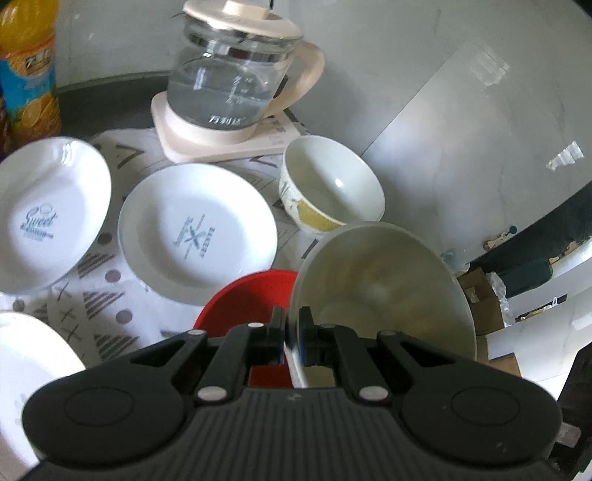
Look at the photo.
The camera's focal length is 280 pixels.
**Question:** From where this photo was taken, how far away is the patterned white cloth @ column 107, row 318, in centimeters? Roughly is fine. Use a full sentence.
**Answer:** The patterned white cloth @ column 107, row 318 appears at a camera distance of 21 cm.

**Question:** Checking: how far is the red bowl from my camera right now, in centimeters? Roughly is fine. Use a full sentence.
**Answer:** In this image, the depth of the red bowl is roughly 24 cm.

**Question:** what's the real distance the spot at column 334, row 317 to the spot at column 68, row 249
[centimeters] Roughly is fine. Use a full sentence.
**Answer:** The distance of the spot at column 334, row 317 from the spot at column 68, row 249 is about 27 cm.

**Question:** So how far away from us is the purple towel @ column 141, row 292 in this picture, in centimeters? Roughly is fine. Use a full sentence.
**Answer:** I can't find the purple towel in this picture.

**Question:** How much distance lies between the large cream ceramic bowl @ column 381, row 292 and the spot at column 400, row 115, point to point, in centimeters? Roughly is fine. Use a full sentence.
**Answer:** The estimated distance from the spot at column 400, row 115 to the large cream ceramic bowl @ column 381, row 292 is 89 cm.

